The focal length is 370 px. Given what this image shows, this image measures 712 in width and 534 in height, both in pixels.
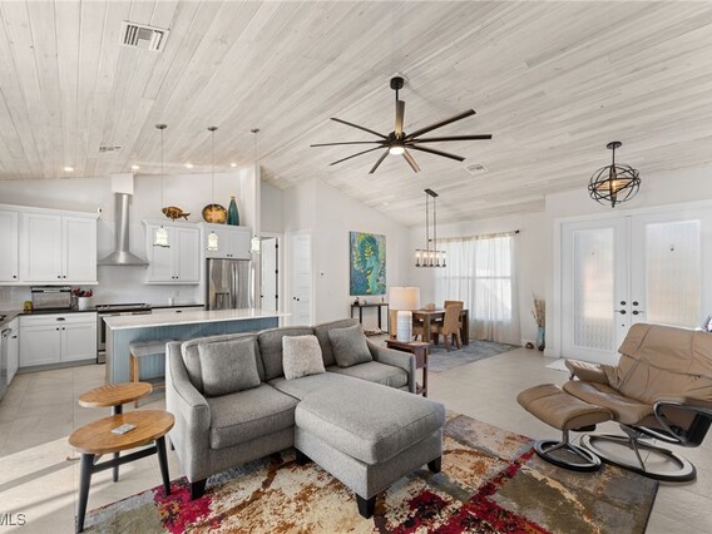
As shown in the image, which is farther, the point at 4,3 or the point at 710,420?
the point at 710,420

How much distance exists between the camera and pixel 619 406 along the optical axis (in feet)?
9.27

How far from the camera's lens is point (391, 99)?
14.0ft

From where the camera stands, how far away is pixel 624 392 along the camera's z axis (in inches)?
129

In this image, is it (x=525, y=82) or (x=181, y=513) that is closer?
(x=181, y=513)

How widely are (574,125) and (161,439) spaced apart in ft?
16.7

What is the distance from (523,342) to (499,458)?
4978 millimetres

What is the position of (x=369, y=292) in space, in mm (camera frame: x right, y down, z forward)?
(281, 580, 8358)

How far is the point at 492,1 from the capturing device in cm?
273

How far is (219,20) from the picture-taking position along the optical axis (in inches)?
97.4

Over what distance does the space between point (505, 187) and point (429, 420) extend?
4.93 m

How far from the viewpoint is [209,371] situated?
275cm

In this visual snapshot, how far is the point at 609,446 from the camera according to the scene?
313 centimetres

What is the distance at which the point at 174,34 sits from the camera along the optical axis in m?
2.53

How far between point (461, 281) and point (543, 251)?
1.78m

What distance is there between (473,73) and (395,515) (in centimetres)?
376

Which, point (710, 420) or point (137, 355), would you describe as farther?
point (137, 355)

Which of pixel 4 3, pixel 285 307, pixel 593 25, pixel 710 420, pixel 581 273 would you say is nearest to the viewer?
pixel 4 3

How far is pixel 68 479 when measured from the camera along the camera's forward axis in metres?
2.42

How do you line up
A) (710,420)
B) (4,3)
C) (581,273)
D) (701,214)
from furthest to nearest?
(581,273) > (701,214) > (710,420) > (4,3)

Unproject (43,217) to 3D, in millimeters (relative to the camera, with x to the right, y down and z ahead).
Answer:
(-4552, -720, 5172)

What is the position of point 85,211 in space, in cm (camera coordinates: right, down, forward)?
(-437, -90, 578)

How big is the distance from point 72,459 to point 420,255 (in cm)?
603
